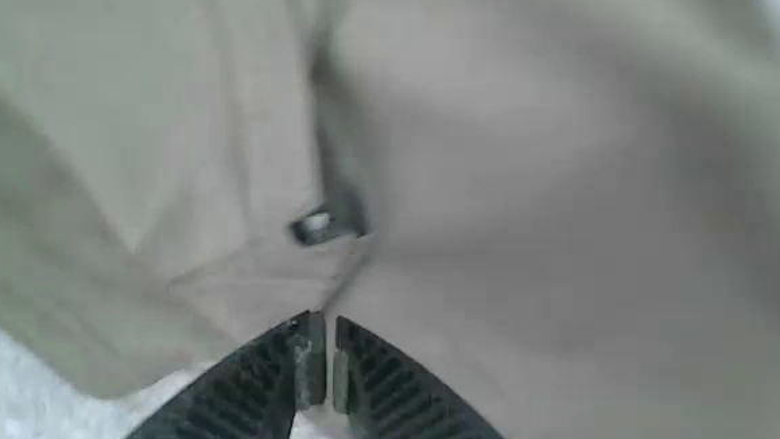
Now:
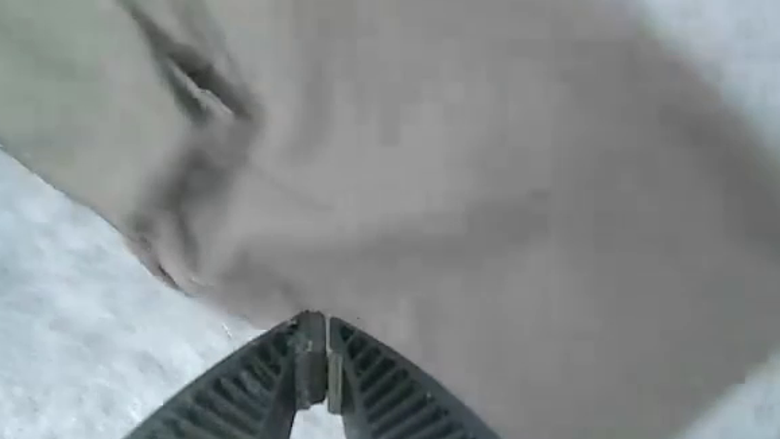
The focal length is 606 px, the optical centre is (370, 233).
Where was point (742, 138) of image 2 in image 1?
out of view
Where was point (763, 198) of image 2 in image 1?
out of view
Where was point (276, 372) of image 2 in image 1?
on the gripper
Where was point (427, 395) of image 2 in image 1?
on the gripper
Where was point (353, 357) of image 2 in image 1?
on the gripper
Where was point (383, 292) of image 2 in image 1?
out of view
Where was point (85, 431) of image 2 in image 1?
out of view
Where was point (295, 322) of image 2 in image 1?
on the gripper
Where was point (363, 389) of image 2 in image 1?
on the gripper
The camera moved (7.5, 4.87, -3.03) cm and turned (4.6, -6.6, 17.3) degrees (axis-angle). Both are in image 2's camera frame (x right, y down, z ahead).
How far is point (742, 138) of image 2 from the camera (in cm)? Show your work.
Match in image 1: out of view, so can't triangulate
Estimated depth ≈ 19.1 cm
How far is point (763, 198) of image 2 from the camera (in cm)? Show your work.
Match in image 1: out of view, so can't triangulate
Estimated depth ≈ 19.9 cm
